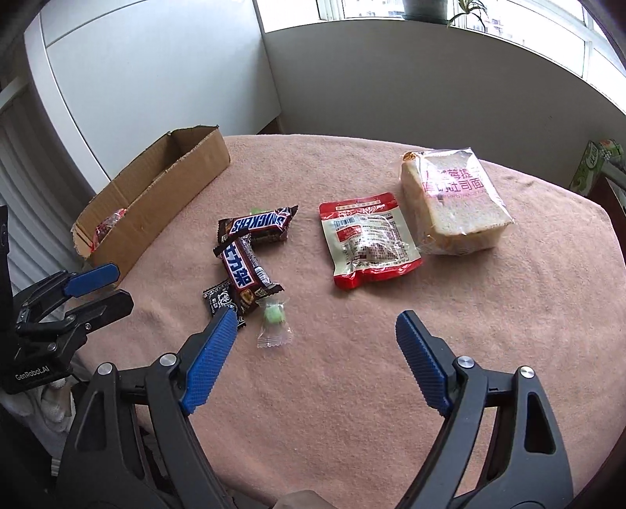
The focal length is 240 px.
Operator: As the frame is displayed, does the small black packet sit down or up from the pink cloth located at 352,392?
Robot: up
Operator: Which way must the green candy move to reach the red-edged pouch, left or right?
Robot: right
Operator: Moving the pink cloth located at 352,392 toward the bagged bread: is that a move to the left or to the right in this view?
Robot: right
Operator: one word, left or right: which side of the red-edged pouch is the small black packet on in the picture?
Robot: left
